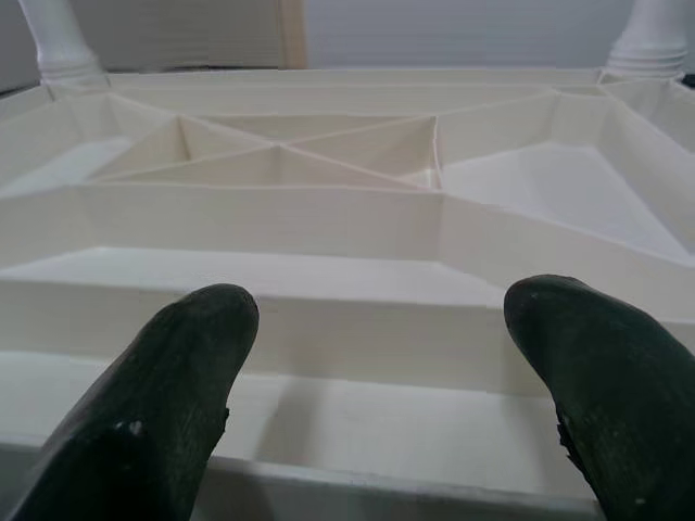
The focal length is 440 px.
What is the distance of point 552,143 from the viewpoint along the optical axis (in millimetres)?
271

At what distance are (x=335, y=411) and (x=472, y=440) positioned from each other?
41mm

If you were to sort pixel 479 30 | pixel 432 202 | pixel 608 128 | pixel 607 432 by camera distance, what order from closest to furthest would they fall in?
pixel 607 432, pixel 432 202, pixel 608 128, pixel 479 30

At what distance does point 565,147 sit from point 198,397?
27.0 centimetres

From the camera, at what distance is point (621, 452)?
0.211 ft

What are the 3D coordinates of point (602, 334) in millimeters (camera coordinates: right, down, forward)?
(42, 13, 71)

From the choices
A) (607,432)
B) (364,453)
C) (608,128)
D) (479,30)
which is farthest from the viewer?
(479,30)

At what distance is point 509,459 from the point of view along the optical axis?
0.116 metres

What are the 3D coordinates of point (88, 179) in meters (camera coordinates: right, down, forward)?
(-0.117, -0.034, 0.199)

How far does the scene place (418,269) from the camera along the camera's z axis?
17.5 cm

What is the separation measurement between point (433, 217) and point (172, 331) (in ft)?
0.396

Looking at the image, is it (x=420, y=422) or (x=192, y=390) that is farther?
(x=420, y=422)

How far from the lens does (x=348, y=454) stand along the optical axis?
0.401 feet

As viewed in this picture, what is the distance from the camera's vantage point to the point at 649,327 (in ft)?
0.227

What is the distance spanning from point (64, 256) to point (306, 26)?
44.4 centimetres

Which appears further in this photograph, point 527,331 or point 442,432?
point 442,432

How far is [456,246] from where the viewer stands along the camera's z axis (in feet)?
0.568

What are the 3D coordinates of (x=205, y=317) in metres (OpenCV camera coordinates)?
(-0.026, 0.011, 0.080)

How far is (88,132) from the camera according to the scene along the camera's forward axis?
0.331 m

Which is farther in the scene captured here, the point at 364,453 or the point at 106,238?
the point at 106,238

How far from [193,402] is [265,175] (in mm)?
164

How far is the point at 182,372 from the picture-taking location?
0.067 meters

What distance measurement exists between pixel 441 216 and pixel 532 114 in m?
0.137
